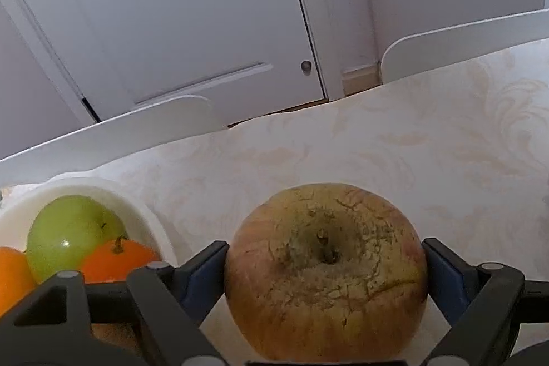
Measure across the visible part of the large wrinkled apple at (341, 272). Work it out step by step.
Physical size ≈ 6.4 cm
Edge pixels: (224, 275), (427, 271)
Size in the image = √((427 - 224)² + (275 - 271)²) = 203 px
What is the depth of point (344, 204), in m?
0.135
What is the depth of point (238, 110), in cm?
136.9
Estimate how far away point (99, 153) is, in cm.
25.6
